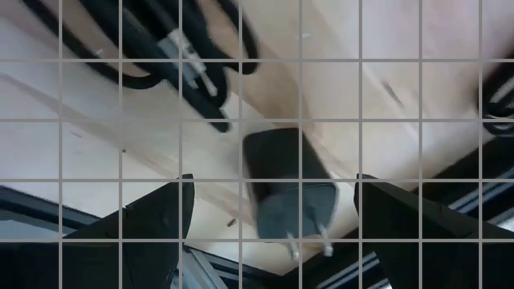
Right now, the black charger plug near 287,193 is 14 millimeters from the gripper tips.
